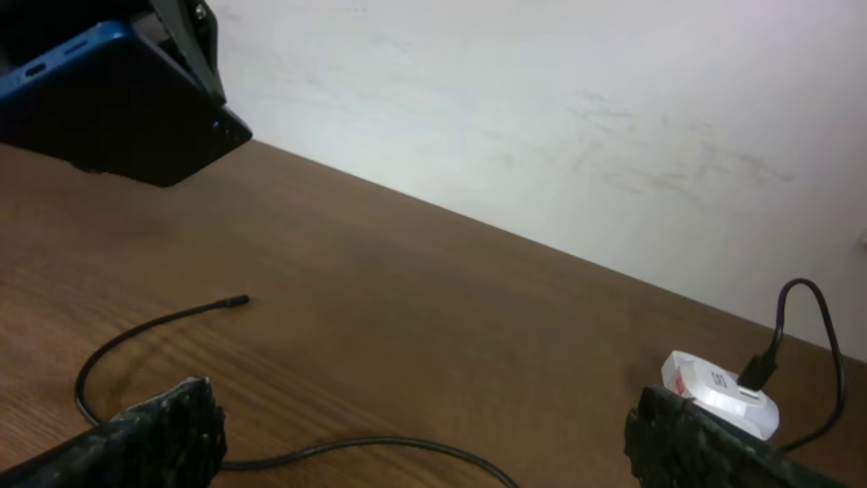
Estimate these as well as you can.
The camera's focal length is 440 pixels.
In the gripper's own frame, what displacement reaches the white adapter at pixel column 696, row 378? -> 8.0 inches to the right / 6.4 inches down / 7.4 inches forward.
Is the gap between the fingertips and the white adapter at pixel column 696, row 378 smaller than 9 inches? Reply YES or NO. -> NO.
